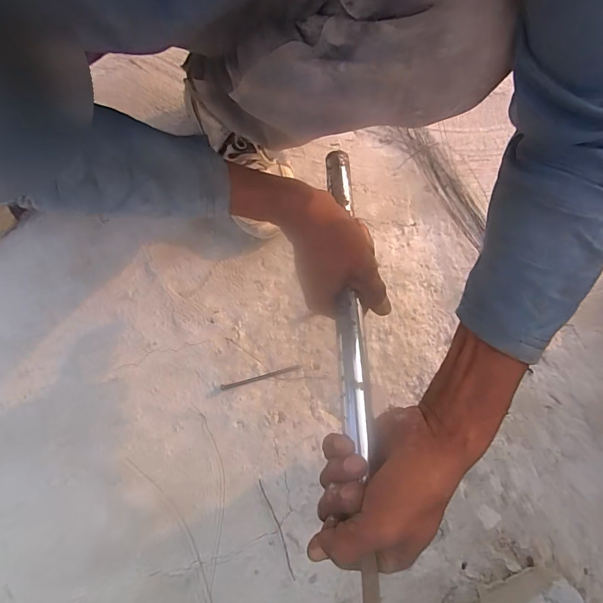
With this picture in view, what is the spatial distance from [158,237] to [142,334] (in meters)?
0.132

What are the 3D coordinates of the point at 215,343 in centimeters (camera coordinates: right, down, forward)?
(-10.8, 5.3, 53.1)

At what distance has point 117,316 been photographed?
54.2 centimetres

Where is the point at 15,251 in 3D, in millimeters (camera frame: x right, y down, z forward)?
(-387, -69, 579)

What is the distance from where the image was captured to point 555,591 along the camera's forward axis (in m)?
0.395

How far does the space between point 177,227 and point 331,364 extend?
0.275m

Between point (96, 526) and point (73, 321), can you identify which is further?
point (73, 321)

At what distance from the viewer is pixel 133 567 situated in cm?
46.6

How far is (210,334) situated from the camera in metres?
0.534

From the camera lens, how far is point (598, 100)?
20.8 centimetres

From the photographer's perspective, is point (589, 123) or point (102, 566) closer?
point (589, 123)

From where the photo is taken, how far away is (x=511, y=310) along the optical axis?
0.867 feet

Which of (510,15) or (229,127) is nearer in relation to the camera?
(510,15)

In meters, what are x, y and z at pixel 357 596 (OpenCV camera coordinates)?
(0.063, 0.322, 0.447)

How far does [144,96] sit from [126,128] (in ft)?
1.289

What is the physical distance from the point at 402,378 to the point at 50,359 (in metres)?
0.443

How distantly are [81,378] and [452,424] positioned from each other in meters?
0.449

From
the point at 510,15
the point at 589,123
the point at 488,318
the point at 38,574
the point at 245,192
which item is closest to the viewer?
the point at 510,15

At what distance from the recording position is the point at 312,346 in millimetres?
527

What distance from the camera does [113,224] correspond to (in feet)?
1.895

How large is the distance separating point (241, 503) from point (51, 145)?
0.399 metres

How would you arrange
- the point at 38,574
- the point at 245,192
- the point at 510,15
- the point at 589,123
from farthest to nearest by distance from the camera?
1. the point at 38,574
2. the point at 245,192
3. the point at 589,123
4. the point at 510,15

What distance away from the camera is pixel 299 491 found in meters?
0.478
